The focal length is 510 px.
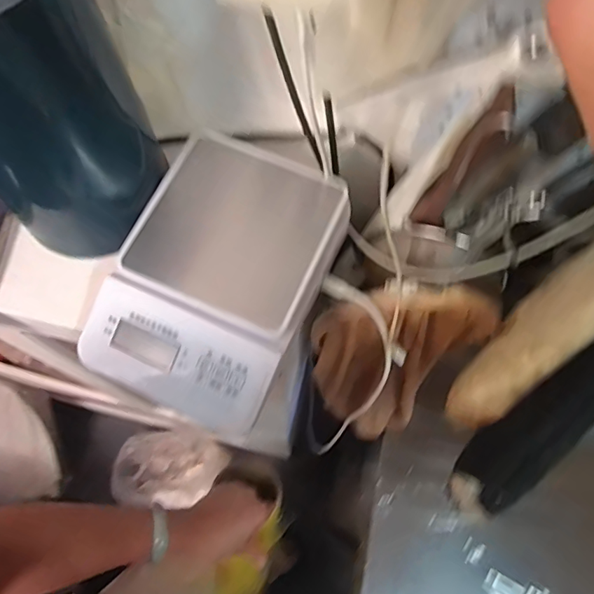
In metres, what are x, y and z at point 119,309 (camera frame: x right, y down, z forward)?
(-0.143, 0.010, 0.408)

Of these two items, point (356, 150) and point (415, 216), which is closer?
point (415, 216)

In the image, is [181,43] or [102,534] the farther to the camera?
[102,534]

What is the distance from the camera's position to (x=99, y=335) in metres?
0.41

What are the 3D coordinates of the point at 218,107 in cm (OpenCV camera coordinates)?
(-7.7, -18.6, 50.0)

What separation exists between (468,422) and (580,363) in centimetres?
9.0

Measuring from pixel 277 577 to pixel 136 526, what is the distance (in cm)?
93.0

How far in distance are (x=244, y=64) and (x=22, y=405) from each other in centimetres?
104.3

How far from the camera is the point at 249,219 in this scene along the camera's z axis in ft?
2.75

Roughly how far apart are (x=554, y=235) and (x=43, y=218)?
434 millimetres

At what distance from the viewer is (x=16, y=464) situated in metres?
1.25

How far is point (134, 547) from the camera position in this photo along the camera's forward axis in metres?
0.50

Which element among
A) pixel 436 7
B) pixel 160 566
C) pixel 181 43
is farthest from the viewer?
pixel 160 566

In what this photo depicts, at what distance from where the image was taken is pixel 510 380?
367 mm

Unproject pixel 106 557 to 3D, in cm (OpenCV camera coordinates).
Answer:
(-18.0, 24.6, 48.1)

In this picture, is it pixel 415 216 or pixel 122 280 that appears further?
pixel 415 216

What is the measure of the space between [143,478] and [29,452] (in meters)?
0.29

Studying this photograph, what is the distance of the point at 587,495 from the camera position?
82.3 cm

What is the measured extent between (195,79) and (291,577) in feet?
4.06

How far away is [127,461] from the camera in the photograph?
1260 mm

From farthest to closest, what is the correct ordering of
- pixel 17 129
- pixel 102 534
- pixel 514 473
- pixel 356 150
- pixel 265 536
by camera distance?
1. pixel 265 536
2. pixel 356 150
3. pixel 102 534
4. pixel 17 129
5. pixel 514 473

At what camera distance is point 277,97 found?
1.552ft

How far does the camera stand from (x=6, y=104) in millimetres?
359
